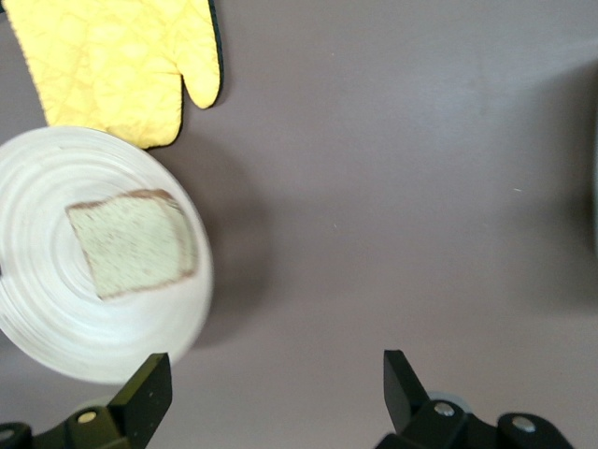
farther target (the point at <293, 419>, the point at <569, 187>) - The point at <293, 419>.
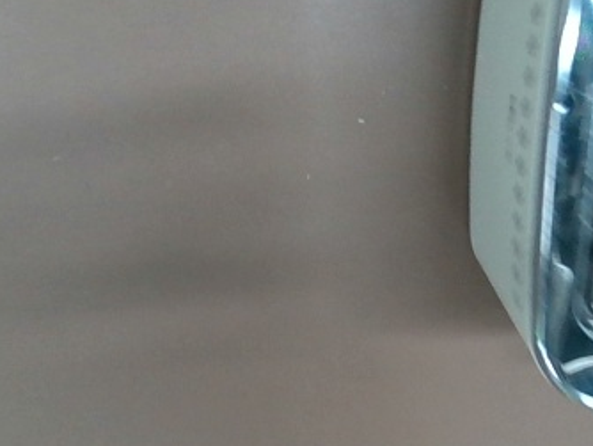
farther target (the point at <169, 84>, the point at <322, 441>) - The point at <322, 441>.
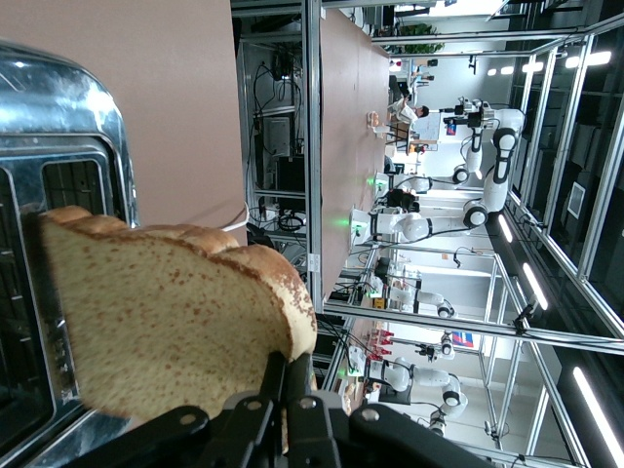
farther target (the point at <200, 433>, the point at <223, 235>) - The point at <223, 235>.
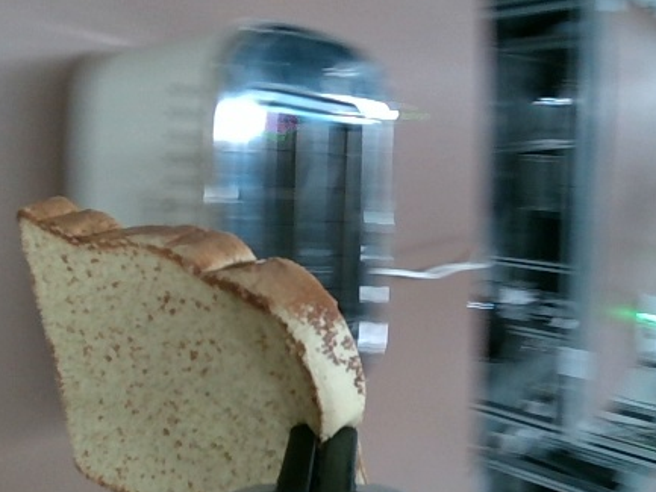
farther target (the point at <270, 308>, the point at <456, 74>) - The point at <456, 74>.
